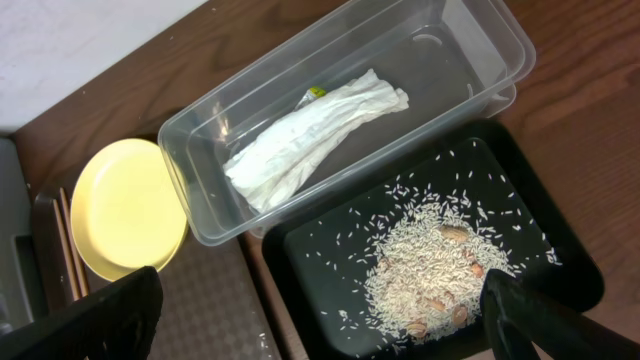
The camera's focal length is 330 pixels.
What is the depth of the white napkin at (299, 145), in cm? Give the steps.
True size ≈ 19.5 cm
Edge pixels: (239, 192), (385, 81)
Apparent size = √((385 − 239)² + (192 − 81)²) = 183 px
Depth = focal length × true size ÷ apparent size = 330 × 19.5 ÷ 183 = 35.2 cm
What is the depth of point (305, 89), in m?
0.362
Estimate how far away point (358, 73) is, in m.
0.365
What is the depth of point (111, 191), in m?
0.448
